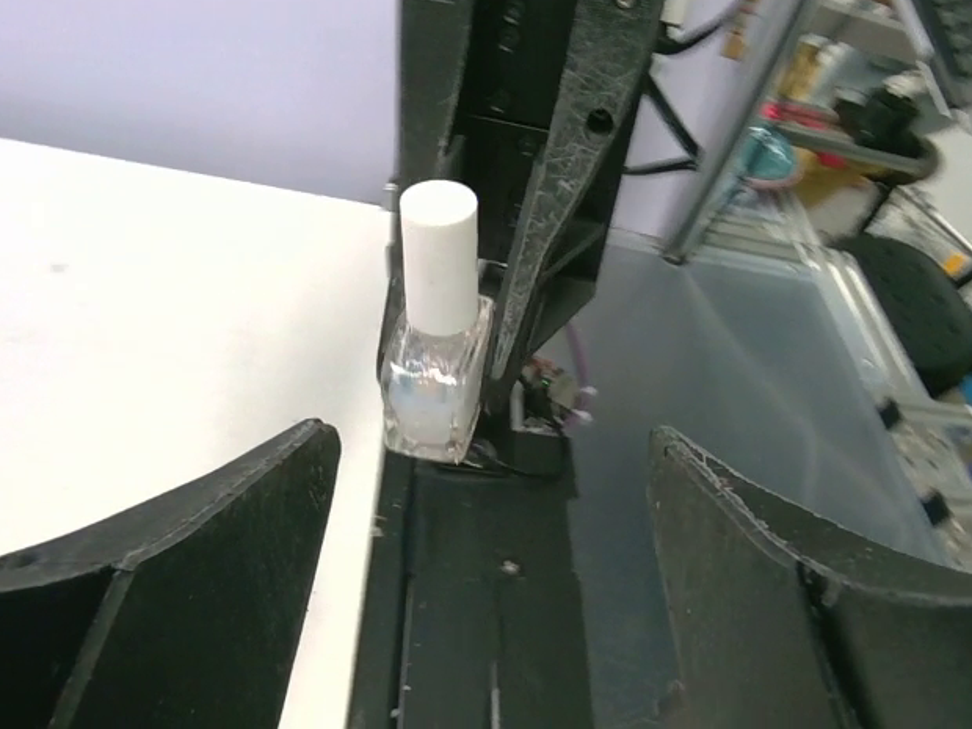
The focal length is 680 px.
> If you slide a card upward over the picture from the bottom, which of the white cap at (438, 203) or the bottle at (433, 361) disappears sooner?
the bottle
> Suppose you tipped the photo onto its side so its top edge faced right. Which of the white cap at (438, 203) or the bottle at (433, 361) would sit nearer the right edge?
the white cap
